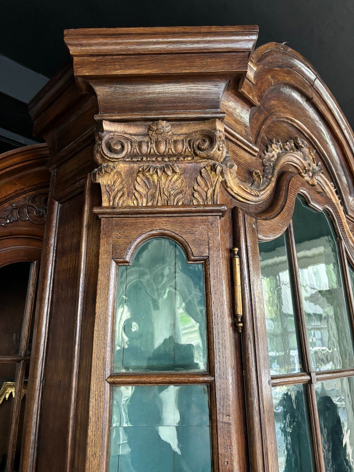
* **the wooden mullion at column 298, row 300 depth (from camera):** 97.5 centimetres
* **the wavy antique glass at column 280, row 307 estimated length:** 23.6 centimetres
* **depth reading for the wavy antique glass at column 280, row 307:** 94.6 centimetres
